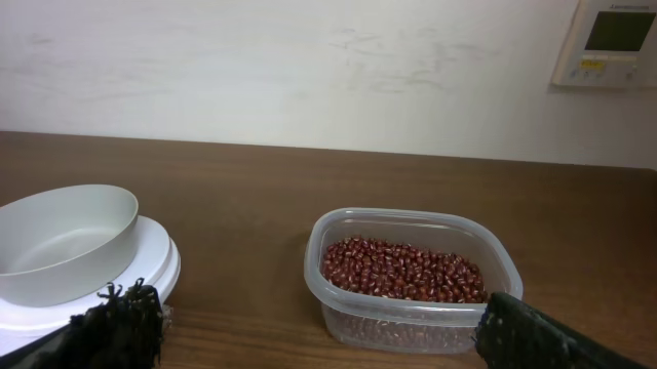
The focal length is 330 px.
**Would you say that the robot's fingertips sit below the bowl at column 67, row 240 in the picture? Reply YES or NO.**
YES

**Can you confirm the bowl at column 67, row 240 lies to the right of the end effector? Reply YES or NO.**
NO

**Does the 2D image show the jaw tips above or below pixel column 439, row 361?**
above

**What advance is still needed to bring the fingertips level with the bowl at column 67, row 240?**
18.7 centimeters

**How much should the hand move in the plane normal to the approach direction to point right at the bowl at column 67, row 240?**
24.4 centimeters left and 10.6 centimeters down

